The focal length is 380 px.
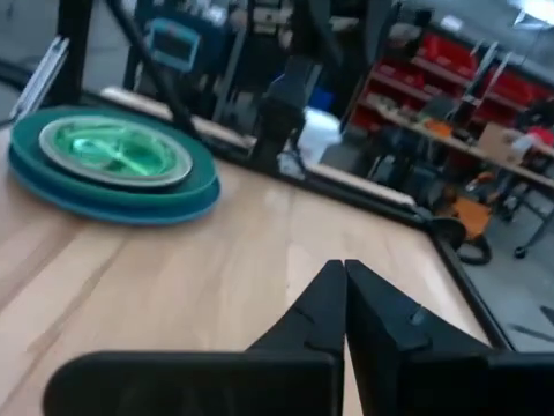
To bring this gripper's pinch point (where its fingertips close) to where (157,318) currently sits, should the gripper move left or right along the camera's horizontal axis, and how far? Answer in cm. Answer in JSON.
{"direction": "left", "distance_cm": 12.6}

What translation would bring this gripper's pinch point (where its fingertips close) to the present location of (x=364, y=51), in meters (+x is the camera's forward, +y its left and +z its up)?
(0.220, -0.060, 0.159)

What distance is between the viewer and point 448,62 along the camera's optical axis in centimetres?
335.1

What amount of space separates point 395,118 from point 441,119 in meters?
0.733

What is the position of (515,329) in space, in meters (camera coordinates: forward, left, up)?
(2.121, -1.443, -0.737)

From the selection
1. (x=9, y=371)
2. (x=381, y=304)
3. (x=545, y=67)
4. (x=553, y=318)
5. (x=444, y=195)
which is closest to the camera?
(x=381, y=304)

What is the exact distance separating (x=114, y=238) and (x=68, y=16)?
0.397m

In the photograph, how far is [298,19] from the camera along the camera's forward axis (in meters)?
0.347

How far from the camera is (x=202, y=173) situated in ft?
1.773

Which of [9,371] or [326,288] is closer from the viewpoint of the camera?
[326,288]

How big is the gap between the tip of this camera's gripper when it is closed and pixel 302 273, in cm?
37.7

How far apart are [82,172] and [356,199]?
47.9 centimetres

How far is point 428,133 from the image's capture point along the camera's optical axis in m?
2.743

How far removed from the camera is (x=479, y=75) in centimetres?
346.5

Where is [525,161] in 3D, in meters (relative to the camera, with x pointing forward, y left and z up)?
(3.053, -2.169, 0.407)

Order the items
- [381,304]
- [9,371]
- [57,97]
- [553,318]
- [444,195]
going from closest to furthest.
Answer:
[381,304] < [9,371] < [57,97] < [553,318] < [444,195]

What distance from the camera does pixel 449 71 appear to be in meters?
3.362

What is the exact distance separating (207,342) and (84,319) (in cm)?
10.2

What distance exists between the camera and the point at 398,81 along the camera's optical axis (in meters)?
3.477

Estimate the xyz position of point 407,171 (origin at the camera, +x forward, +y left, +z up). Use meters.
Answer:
(2.772, -1.008, 0.278)

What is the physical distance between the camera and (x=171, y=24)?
2.317 metres

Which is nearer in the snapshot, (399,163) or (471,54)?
(399,163)

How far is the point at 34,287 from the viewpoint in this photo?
0.328 meters

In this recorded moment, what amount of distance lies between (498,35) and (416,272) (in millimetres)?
4636

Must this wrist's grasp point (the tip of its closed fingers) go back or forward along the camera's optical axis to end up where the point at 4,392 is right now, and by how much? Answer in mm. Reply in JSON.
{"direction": "forward", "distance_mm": 144}

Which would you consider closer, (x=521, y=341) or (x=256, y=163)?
(x=256, y=163)

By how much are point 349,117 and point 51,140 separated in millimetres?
3544
